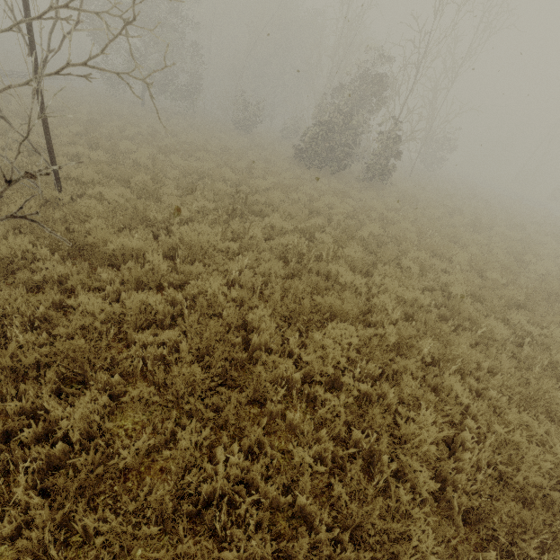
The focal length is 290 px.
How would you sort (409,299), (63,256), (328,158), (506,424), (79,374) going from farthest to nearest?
1. (328,158)
2. (409,299)
3. (63,256)
4. (506,424)
5. (79,374)

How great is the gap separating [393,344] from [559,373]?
11.4 ft

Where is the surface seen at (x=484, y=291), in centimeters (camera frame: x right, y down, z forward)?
(517, 30, 727)

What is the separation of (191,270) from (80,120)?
51.1 ft

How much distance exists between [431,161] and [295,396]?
33.3m

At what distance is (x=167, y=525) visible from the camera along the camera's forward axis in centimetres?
245

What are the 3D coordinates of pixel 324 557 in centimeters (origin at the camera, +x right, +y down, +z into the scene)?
(40, 244, 251)

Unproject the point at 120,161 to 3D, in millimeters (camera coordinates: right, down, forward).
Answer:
(-5783, -4312, 10518)

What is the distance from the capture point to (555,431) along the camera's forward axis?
3848 millimetres

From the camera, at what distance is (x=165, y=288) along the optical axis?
16.2 feet

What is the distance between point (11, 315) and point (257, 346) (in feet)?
10.8

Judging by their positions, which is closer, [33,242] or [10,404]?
[10,404]

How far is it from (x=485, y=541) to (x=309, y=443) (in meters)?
2.05

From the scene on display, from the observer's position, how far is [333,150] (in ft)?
58.1

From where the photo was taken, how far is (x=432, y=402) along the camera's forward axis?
12.6 feet

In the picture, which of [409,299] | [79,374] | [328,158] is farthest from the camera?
[328,158]

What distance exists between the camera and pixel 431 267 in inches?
340

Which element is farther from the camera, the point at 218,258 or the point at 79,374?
the point at 218,258

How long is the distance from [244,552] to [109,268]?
4729 mm

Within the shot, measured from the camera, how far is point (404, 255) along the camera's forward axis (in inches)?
338

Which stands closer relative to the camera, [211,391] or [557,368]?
[211,391]

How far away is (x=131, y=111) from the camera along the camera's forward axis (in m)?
20.6
